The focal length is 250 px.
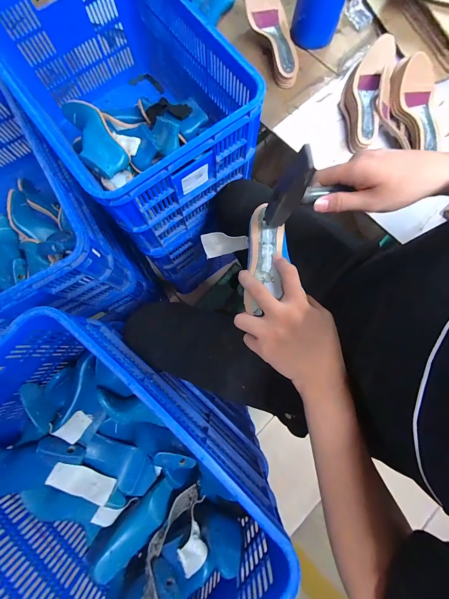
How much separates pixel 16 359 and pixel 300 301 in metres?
0.543

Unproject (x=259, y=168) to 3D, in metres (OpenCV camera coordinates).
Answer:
(0.203, -0.766, 1.478)

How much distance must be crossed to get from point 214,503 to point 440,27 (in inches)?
49.74

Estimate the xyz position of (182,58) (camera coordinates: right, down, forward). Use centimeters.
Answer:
(-11.2, -64.9, 68.0)

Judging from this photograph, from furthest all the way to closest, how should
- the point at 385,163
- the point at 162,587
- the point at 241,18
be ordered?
the point at 241,18 > the point at 162,587 > the point at 385,163

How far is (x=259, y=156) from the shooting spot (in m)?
1.441

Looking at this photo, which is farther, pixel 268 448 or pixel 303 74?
pixel 268 448

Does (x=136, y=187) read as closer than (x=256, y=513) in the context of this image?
No

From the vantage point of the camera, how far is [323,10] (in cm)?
63.2

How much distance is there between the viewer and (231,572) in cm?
45.5

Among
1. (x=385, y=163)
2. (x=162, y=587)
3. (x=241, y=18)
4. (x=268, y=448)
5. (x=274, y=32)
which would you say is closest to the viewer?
(x=385, y=163)

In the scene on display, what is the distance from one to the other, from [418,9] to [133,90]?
2.862 ft

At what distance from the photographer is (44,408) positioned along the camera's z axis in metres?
0.577

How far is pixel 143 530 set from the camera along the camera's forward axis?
56.2 cm

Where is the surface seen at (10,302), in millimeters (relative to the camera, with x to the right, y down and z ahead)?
(-457, 6, 541)

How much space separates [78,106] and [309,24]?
64.8 centimetres

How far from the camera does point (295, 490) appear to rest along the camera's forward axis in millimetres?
1229

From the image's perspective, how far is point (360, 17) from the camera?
71.7 centimetres

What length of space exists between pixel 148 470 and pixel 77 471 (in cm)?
15.4

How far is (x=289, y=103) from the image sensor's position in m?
0.669

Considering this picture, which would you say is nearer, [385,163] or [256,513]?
[385,163]

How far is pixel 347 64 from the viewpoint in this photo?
0.697 metres

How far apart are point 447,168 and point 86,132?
2.671 feet
